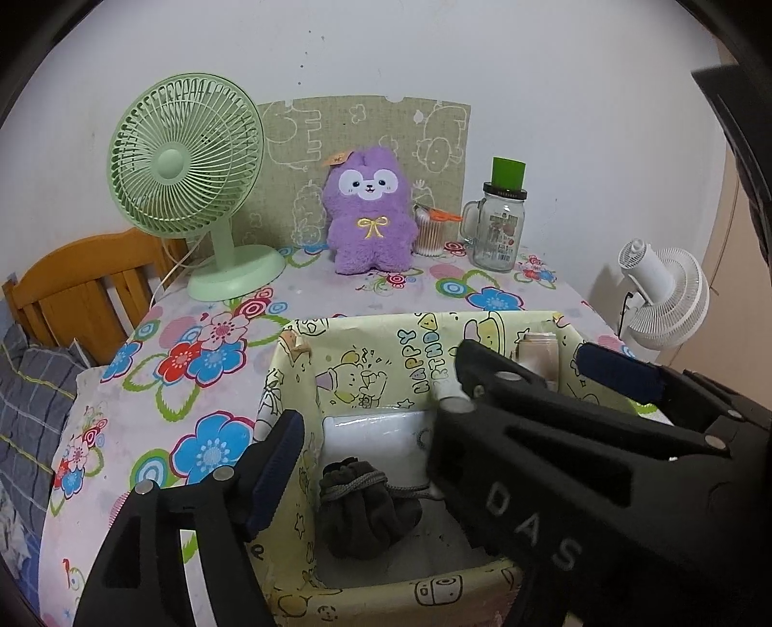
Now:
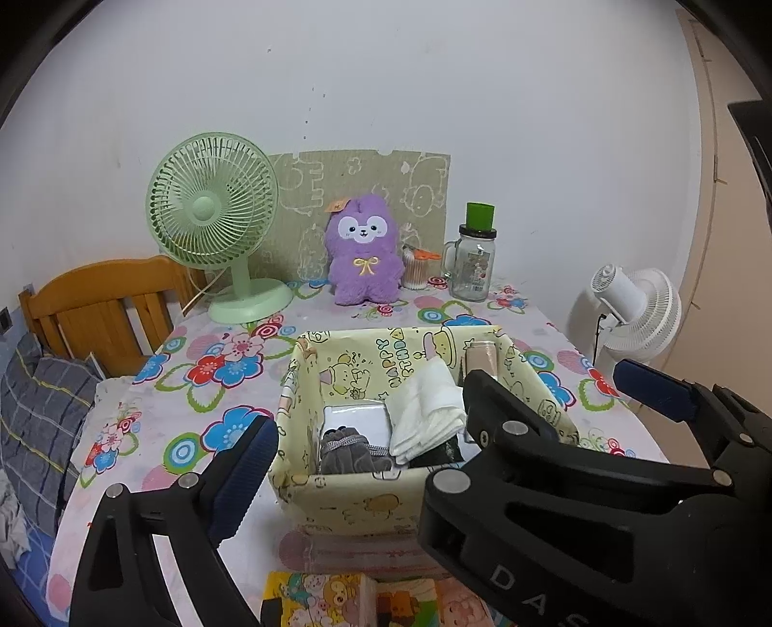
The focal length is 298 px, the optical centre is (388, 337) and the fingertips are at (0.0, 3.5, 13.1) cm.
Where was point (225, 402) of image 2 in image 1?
[199, 407]
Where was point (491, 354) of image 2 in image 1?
[553, 350]
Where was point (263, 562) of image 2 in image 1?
out of view
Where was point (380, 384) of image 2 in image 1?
[401, 390]
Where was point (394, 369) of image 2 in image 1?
[422, 370]
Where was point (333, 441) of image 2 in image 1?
[338, 486]
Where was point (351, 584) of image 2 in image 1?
out of view
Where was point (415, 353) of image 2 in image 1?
[451, 349]
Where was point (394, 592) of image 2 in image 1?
out of view
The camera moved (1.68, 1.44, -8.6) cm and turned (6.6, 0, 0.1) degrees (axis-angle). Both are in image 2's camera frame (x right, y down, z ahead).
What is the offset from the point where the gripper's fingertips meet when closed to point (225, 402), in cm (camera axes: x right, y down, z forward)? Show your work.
In image 1: (199, 407)
Lens distortion: large, but it has little effect on this depth
Corrected for the turn = (199, 407) rotated by (-6.6, 0, -0.1) degrees = (193, 445)
Shift in y = 445 - 402 = 43 px
Pixels from centre = 445 - 337 = 108 px
Depth = (focal length * move down - pixels from centre * move ahead) / shift = (298 * 1.44 - 108 * (-8.6)) / 43 = (429.12 - (-928.8)) / 43 = 1357.92 / 43 = 31.6 cm
Right of the camera: about -19.9 cm
Down from the camera: about 8.0 cm
From the fingertips = (right, down, depth) - fingertips = (-19.9, 8.0, 31.6) - (0.0, 3.5, 13.1) = (-19.9, 4.5, 18.5) cm
Between the fingers? no
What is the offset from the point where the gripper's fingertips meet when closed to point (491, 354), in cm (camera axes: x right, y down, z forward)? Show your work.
In image 1: (553, 350)
Lens distortion: too large to triangulate
Depth: about 26.7 cm
Right of the camera: about 9.6 cm
Down from the camera: about 1.6 cm
From the fingertips = (right, down, depth) - fingertips = (9.6, 1.6, 26.7) - (0.0, 3.5, 13.1) = (9.6, -1.9, 13.6) cm
Between the fingers? no
